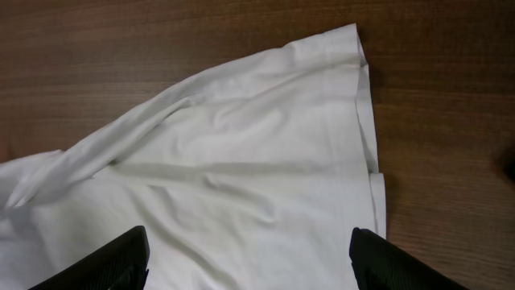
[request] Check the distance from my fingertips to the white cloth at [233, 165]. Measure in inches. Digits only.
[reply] 6.1
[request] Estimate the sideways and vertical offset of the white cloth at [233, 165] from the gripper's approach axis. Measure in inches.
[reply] 0.8 to the left / 2.0 down
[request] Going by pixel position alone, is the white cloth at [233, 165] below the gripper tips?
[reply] no
